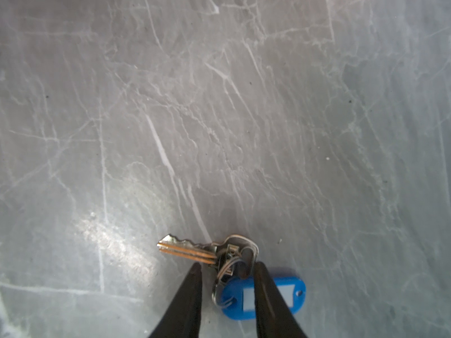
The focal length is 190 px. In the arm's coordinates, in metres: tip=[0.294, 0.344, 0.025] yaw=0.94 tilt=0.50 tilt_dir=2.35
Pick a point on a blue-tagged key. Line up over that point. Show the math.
Blue-tagged key: pixel (238, 291)
Spot straight below the gripper: (224, 264)
Offset right in the image ~ 0.008 m
Offset up in the image ~ -0.013 m
Image right, in the arm's axes = (cos(yaw), sin(yaw)) = (cos(0.94), sin(0.94)) = (0.590, 0.808)
Image up, in the arm's axes = (-sin(yaw), cos(yaw)) = (-0.808, 0.590)
Move = offset right * image right + offset up * image up = 0.008 * (0.590, 0.808) + (-0.013) * (-0.808, 0.590) = (0.015, -0.001) m
Target = tip + move = (0.294, 0.344) + (0.015, -0.001) = (0.309, 0.343) m
Length of the move = sqrt(0.015**2 + (-0.001)**2) = 0.015 m
Lined up already (within 0.02 m)? 0.015 < 0.02, so yes
